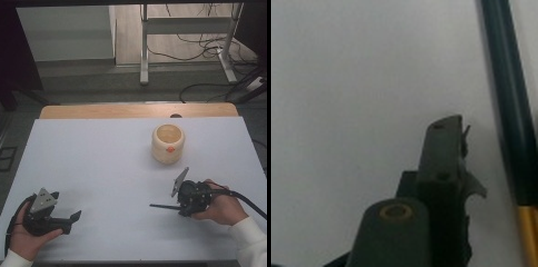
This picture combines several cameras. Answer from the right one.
What is the true 3D distance from point [336, 113] to the pencil at pixel [502, 50]?
1. 1.4 cm
2. 2.6 cm
3. 9.0 cm
4. 4.8 cm
4
From the camera's point of view, is point [533, 249] more than 20 cm away?
1. Yes
2. No
2
how far away is point [358, 80] from point [417, 10]
1. 10.5 cm
2. 1.2 cm
3. 5.1 cm
4. 2.5 cm
4
Measure point [285, 56] to point [533, 249], straight line.
1. 16.1 cm
2. 8.5 cm
3. 2.4 cm
4. 4.5 cm
2
distance camera the pencil at pixel [502, 50]
1. 10.3 cm
2. 6.6 cm
1
What's the distance to point [531, 60] from the camera position?
1. 5.2 cm
2. 10.4 cm
2
What's the distance to point [417, 10] from the camera position?
1. 10.9 cm
2. 18.6 cm
1
